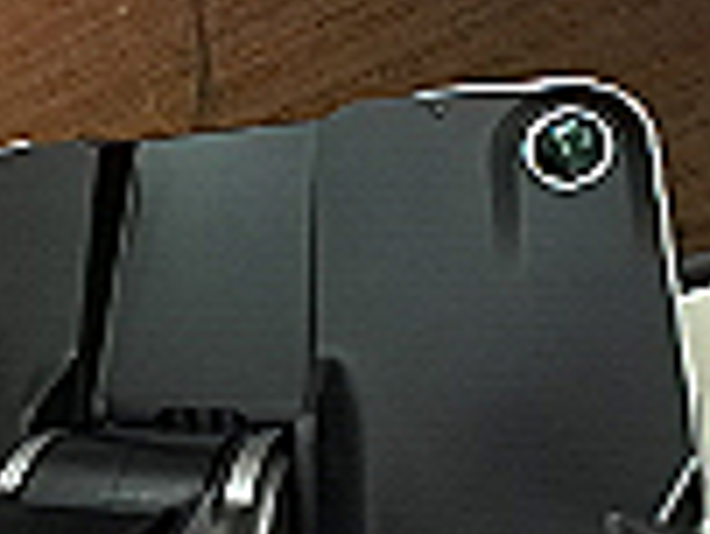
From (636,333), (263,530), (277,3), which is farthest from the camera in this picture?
(277,3)

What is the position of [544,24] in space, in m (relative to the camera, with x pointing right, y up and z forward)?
(0.198, 0.255, 0.673)

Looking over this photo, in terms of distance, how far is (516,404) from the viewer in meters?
0.408

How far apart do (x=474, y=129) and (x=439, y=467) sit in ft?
0.737

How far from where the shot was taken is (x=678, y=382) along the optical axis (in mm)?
397

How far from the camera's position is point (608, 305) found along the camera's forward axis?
410 millimetres

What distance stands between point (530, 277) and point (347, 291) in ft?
0.391

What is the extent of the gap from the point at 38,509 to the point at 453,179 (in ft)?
1.051

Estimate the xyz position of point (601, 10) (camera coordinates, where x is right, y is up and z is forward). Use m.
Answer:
(0.252, 0.265, 0.665)

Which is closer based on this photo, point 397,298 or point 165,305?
point 397,298

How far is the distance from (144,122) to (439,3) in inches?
15.32

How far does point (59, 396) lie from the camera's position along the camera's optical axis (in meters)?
0.470

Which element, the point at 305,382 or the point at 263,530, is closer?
the point at 263,530

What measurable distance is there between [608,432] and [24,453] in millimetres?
366

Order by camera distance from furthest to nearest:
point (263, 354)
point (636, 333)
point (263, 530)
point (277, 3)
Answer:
1. point (277, 3)
2. point (263, 354)
3. point (636, 333)
4. point (263, 530)

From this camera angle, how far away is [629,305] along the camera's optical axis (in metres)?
0.409

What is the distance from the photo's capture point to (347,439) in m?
0.411

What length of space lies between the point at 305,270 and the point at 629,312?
0.218 meters

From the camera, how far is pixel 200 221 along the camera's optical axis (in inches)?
20.00

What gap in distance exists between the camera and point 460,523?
398 mm

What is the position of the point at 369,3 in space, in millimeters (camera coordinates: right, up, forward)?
(15, 298, 712)

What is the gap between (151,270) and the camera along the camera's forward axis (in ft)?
1.655

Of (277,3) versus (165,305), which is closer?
(165,305)
